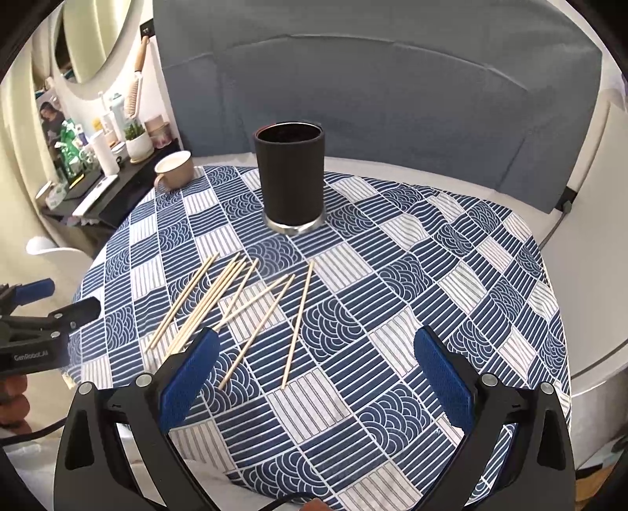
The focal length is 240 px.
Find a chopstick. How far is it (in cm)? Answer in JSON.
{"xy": [297, 325], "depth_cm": 30.5}
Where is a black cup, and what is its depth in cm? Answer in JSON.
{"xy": [291, 149], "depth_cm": 29.8}
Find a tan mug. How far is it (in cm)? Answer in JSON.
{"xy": [175, 171], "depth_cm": 47.0}
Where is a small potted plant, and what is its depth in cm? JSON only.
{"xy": [140, 147], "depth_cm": 49.2}
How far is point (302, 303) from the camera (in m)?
0.325
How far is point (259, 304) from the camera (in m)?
0.329
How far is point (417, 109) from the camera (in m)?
0.418
